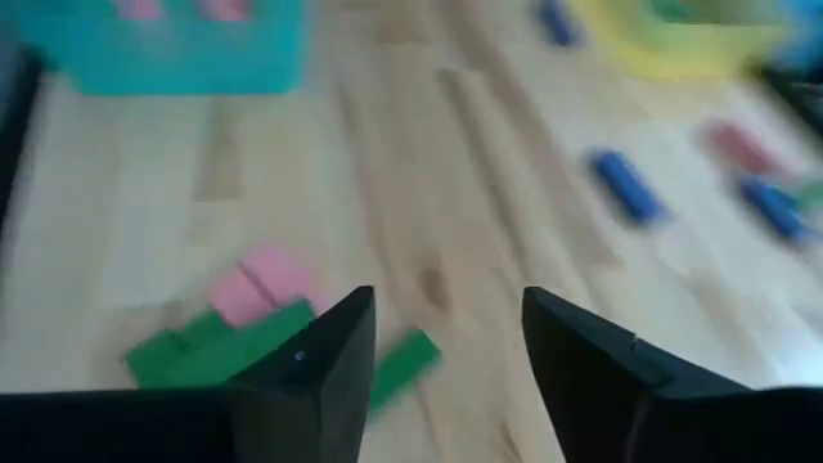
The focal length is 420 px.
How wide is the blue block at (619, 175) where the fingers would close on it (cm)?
2.8
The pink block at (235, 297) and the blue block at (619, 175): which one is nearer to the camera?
pink block
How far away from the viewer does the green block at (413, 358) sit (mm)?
241
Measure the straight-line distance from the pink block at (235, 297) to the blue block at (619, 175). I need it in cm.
30.9
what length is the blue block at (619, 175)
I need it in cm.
7.2
